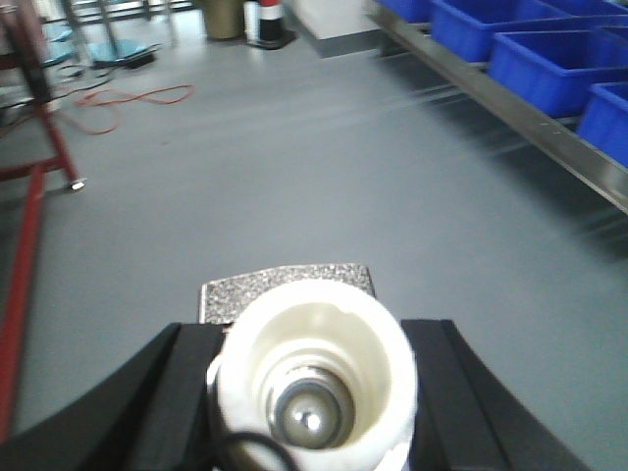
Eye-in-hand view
true distance the valve seen at [313, 384] to the point at [238, 357] = 2cm.
camera range gap the point at [528, 369] over the valve seen at [313, 384] = 120cm.
real distance the point at [172, 80] to the point at [528, 369] = 234cm.
more distant of the point at [49, 391] / the point at [172, 80] = The point at [172, 80].
camera-to-point at [360, 448] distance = 9cm.
